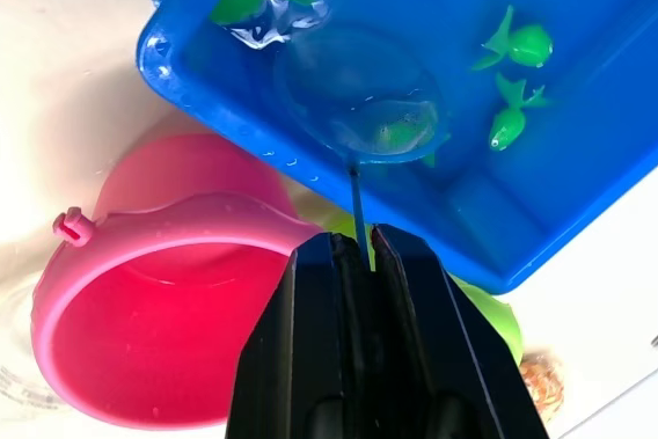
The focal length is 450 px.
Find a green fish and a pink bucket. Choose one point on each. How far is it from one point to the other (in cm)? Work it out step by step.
Green fish: pixel (510, 123), depth ≈ 22.3 cm
Pink bucket: pixel (154, 291), depth ≈ 20.6 cm
Offset across the image ≈ 18.7 cm
Depth offset = 22.3 - 20.6 = 1.7 cm
Total distance = sqrt(offset across the image^2 + depth offset^2) = sqrt(18.7^2 + 1.7^2) = 18.8 cm
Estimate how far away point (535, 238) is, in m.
0.220
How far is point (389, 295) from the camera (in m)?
0.072
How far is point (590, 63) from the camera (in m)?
0.219
